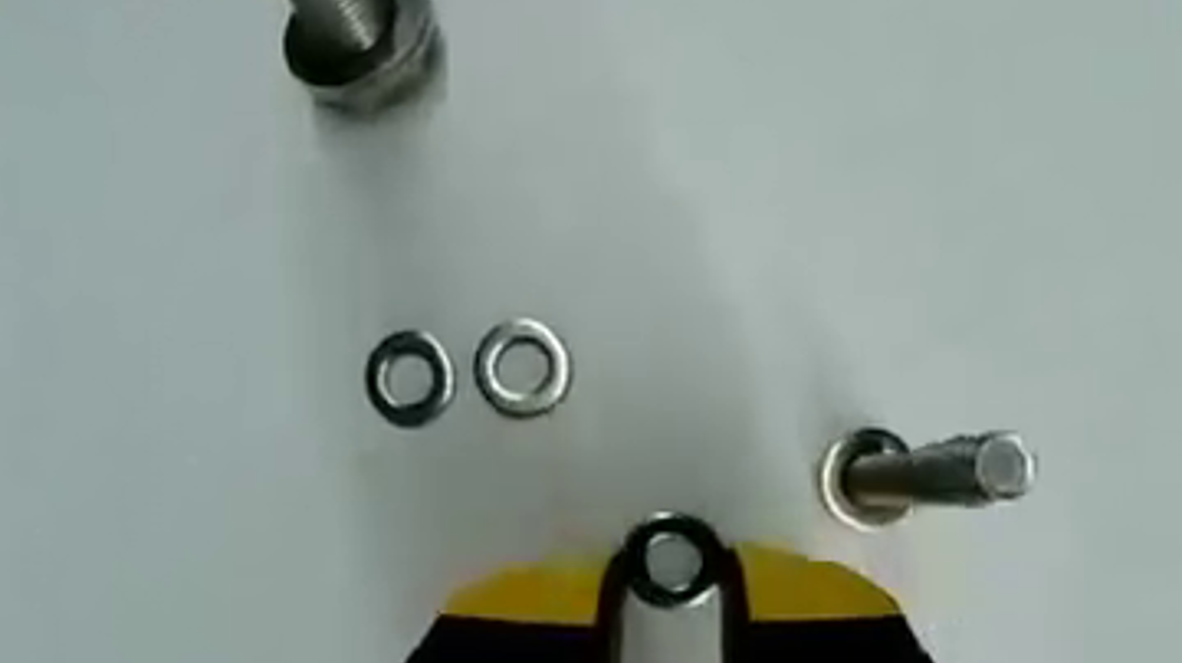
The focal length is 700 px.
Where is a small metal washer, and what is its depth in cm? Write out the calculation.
Pixel: (520, 402)
Opposite edges: (474, 367), (569, 367)
Size in pixels = 569 - 474 = 95 px
Physical size: about 1.9 cm
Distance = focal length * physical size / size in pixels = 700 * 1.9 / 95 = 14.0 cm
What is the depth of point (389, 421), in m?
0.13
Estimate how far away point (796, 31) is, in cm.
16.0
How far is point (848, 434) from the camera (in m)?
0.13
